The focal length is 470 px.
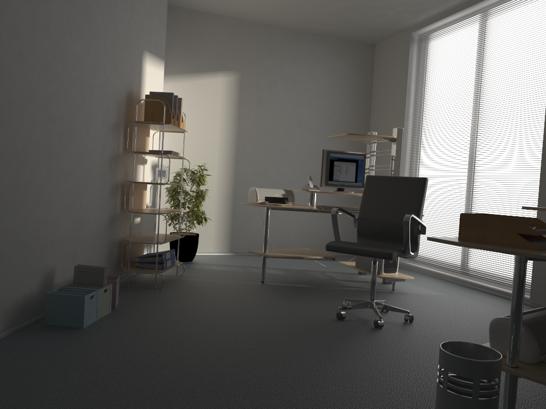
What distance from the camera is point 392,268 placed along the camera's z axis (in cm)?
445

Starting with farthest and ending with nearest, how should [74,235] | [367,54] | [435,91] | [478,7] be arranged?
[367,54] → [435,91] → [478,7] → [74,235]

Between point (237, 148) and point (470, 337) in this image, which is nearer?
point (470, 337)

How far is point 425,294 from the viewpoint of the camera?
434 centimetres

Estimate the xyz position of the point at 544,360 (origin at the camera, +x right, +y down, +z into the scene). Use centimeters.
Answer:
(107, 62, 187)

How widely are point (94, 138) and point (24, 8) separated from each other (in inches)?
41.8

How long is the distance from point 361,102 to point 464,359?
544 centimetres

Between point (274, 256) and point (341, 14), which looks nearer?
point (274, 256)

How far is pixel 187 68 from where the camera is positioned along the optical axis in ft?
18.9

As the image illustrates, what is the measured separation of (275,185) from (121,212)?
8.48ft

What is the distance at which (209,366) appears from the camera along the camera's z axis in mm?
2352

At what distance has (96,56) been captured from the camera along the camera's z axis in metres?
3.46

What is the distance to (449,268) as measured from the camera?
17.1 ft

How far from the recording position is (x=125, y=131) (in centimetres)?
404

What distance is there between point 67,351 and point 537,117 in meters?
4.31

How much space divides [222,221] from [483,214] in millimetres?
4207

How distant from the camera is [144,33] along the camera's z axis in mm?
4307

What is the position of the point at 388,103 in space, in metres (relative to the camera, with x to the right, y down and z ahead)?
(1.55, -1.35, 6.30)

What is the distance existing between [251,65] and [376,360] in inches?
174

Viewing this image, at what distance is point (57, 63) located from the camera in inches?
117

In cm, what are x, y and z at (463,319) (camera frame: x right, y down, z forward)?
(143, 86, 355)

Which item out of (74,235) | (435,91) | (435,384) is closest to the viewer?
(435,384)

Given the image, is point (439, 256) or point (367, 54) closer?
point (439, 256)
